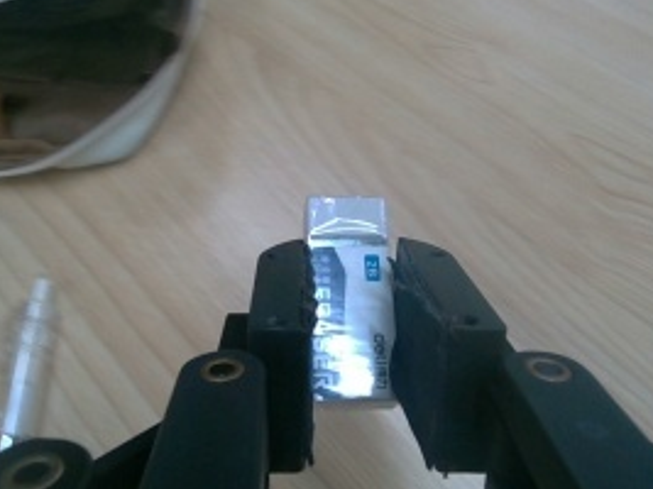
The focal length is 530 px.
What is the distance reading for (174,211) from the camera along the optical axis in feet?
0.63

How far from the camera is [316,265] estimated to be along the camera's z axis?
0.10 m

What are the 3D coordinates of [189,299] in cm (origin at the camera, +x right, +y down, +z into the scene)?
(-4.6, 1.8, 17.5)

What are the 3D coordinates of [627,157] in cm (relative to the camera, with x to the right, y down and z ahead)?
(10.6, -3.1, 19.2)

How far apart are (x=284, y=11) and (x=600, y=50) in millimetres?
133

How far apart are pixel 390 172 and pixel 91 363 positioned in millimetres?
121

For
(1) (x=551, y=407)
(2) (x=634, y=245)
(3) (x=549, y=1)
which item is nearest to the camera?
(1) (x=551, y=407)

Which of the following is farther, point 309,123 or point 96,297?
point 309,123

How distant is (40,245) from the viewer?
7.45 inches

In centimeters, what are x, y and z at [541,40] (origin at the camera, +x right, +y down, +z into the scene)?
(8.8, -8.3, 22.1)

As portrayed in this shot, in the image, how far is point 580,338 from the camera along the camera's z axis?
0.531 ft

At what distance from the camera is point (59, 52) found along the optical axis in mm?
222

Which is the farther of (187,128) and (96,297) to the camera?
(187,128)

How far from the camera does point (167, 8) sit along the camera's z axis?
201mm

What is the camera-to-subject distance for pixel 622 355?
15.9cm

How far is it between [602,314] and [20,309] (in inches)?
7.47

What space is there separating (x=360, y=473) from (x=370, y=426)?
1.3cm

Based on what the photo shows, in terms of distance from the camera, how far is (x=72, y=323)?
173mm

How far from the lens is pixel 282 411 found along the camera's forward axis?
7.6cm

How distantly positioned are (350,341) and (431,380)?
1.9 cm

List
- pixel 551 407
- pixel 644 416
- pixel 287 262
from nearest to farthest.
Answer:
pixel 551 407 < pixel 287 262 < pixel 644 416

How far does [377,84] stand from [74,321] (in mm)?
144

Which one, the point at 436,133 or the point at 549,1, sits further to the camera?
the point at 549,1
